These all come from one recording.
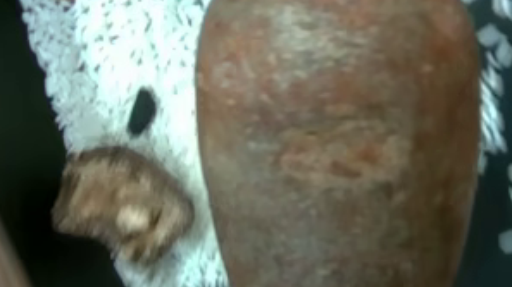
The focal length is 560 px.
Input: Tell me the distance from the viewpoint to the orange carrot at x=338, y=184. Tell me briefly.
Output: Around 5.8 cm.
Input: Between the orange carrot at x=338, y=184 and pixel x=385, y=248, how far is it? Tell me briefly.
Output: ~1.0 cm
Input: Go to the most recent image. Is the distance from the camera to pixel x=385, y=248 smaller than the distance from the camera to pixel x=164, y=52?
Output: Yes.
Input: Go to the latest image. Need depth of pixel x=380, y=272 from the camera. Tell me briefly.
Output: Somewhere near 6.1 cm.
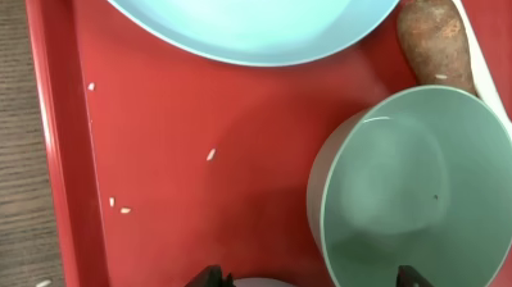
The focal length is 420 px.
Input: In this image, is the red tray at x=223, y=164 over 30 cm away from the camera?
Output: No.
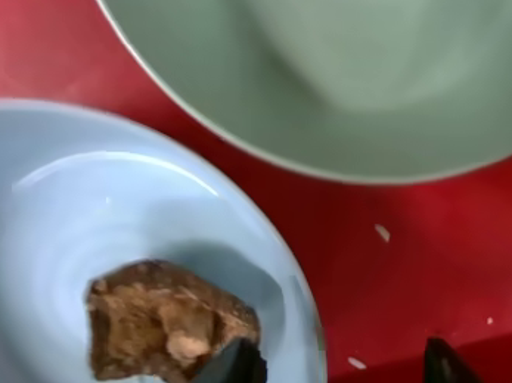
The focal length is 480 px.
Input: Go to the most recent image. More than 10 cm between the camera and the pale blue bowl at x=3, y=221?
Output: Yes.
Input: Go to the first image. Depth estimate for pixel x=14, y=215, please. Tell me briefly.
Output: Maybe 18.3 cm.
